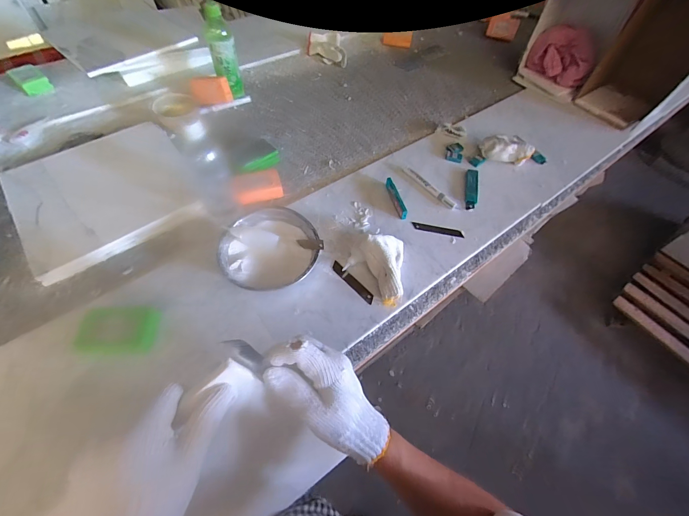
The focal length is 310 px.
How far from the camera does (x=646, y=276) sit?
148.4cm

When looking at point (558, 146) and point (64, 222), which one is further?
point (558, 146)

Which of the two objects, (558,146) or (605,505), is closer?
(558,146)

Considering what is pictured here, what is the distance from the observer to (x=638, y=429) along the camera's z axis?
1.230 metres

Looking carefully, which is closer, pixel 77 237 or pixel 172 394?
pixel 172 394

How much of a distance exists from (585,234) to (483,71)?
1.022 metres

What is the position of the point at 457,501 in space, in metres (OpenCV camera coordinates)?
(0.109, 0.235, 0.301)

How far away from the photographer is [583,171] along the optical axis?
28.90 inches

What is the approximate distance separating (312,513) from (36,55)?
5.871ft

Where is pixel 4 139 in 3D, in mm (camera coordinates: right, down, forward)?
(-746, -260, 685)

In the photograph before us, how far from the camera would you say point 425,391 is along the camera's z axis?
1.207 metres

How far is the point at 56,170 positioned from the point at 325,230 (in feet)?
1.799

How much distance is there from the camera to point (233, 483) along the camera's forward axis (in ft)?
1.159

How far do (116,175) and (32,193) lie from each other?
141 mm

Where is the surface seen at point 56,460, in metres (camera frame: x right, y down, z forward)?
(-0.361, 0.254, 0.391)

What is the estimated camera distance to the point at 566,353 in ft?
4.288

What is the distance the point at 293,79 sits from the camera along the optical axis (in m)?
0.911

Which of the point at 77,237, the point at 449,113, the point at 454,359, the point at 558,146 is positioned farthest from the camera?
the point at 454,359

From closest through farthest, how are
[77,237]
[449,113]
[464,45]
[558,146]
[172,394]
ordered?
[172,394], [77,237], [558,146], [449,113], [464,45]

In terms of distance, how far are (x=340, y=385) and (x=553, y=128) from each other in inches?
34.34

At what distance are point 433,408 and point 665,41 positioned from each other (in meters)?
1.270

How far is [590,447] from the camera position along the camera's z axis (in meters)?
1.178

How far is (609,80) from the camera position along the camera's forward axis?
3.127 ft
